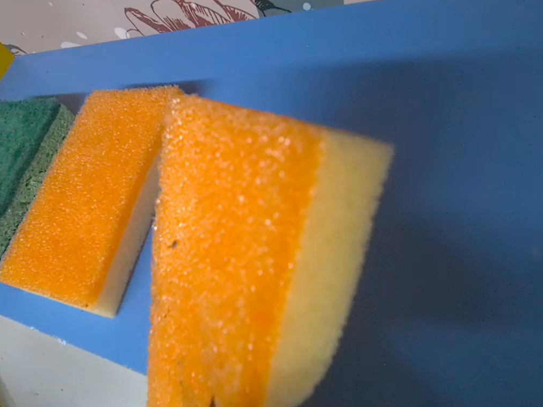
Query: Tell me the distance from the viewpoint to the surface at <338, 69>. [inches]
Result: The surface at <338, 69> sits about 7.4 in away.
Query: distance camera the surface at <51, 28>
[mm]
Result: Around 468 mm.
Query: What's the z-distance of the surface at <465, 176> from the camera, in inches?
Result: Maybe 5.7 in.
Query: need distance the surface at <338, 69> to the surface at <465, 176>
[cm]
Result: Roughly 8.0 cm.
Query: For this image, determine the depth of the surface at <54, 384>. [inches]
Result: It's roughly 12.6 in from the lens.
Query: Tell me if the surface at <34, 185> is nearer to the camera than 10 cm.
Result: Nope.
